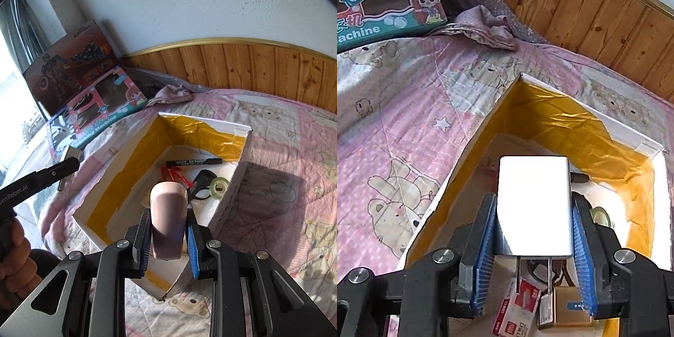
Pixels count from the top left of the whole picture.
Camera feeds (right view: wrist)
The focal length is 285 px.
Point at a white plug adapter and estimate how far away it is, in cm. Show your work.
Pixel: (533, 207)
Endpoints: (495, 208), (571, 208)
Size in pixels = 571 − 495 = 76 px
Actual size ≈ 3.0 cm
Depth = focal length × actual size / size in pixels = 285 × 3.0 / 76 = 11.2 cm
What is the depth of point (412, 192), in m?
0.33
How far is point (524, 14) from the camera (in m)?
0.66
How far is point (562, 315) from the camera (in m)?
0.24
